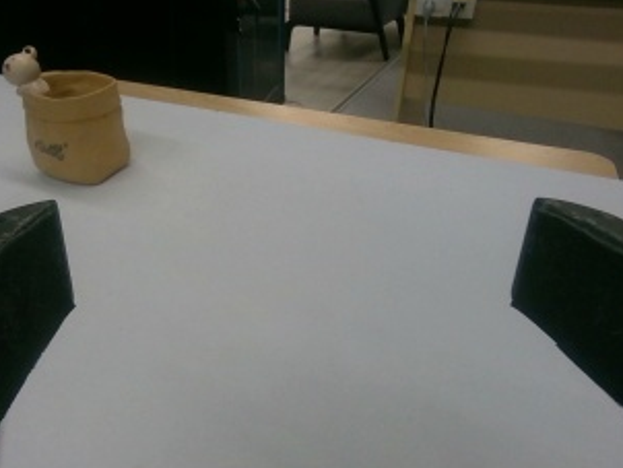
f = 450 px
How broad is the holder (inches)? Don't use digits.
three inches

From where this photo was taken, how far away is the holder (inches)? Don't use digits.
fourteen inches

